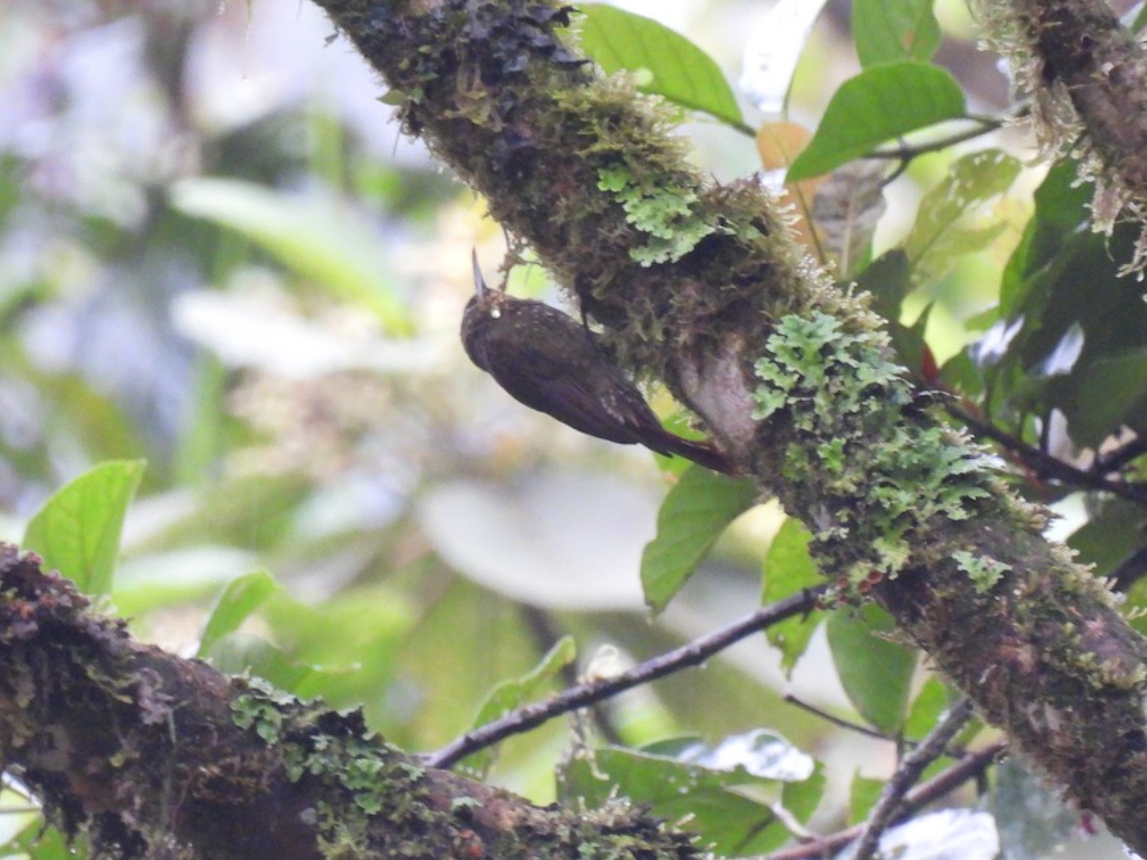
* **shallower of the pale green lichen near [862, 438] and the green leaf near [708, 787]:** The pale green lichen
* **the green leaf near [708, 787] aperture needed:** 4 cm
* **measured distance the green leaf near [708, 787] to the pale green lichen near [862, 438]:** 27 cm
